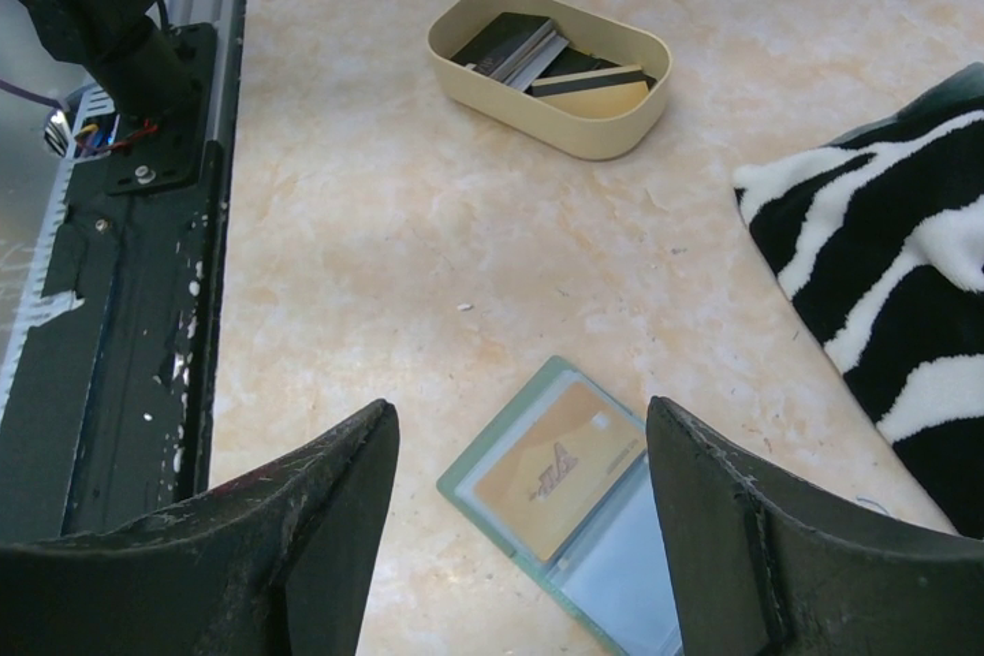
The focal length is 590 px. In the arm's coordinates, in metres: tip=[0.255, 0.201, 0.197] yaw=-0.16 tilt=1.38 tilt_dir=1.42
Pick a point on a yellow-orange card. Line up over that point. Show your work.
Yellow-orange card: pixel (543, 485)
Going straight down, the gripper lands at: (546, 541)
Error right in the image ≈ -0.001 m
Error up in the image ≈ 0.028 m
Image right, in the arm's axes = (cos(yaw), sin(yaw)) = (cos(-0.16), sin(-0.16)) = (0.987, -0.159)
Image up, in the arm's axes = (-sin(yaw), cos(yaw)) = (0.159, 0.987)
Move = error right × image right + error up × image up = -0.001 × (0.987, -0.159) + 0.028 × (0.159, 0.987) = (0.003, 0.028) m
Target = tip + move = (0.255, 0.201) + (0.003, 0.028) = (0.258, 0.229) m
Distance to move = √(0.003² + 0.028²) = 0.028 m
Lined up to begin with (within 0.02 m)? 0.028 ≥ 0.02, so no
